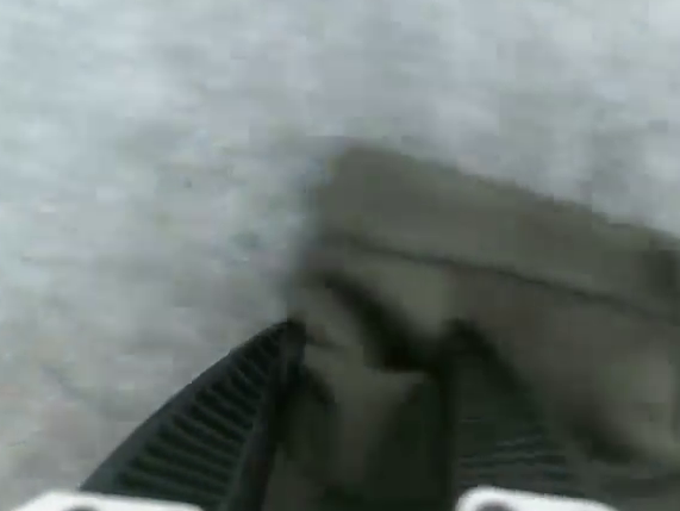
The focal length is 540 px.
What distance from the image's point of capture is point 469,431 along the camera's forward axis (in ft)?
0.303

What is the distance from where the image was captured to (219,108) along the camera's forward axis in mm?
104

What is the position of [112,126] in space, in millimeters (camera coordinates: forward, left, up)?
(103, 43, 24)

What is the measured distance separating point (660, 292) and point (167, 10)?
11.5 centimetres

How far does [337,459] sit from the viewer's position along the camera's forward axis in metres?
0.114

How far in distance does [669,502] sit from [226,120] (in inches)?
5.24

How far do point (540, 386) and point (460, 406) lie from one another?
30 millimetres

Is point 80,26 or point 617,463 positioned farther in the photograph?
point 617,463

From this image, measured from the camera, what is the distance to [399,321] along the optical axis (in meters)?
0.113

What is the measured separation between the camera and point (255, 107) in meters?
0.104

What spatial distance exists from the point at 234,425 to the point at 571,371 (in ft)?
0.240

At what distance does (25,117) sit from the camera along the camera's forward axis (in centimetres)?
10.1

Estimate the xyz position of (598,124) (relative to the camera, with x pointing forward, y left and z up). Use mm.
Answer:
(111, -54, 27)

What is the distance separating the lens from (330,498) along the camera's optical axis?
0.115 meters

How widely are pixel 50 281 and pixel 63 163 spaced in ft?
0.078

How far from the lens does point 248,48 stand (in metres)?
0.101

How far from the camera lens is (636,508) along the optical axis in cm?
12.5

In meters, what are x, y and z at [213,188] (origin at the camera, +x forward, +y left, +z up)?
(0.107, 0.025, 0.013)

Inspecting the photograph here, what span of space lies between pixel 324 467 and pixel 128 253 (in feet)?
0.199
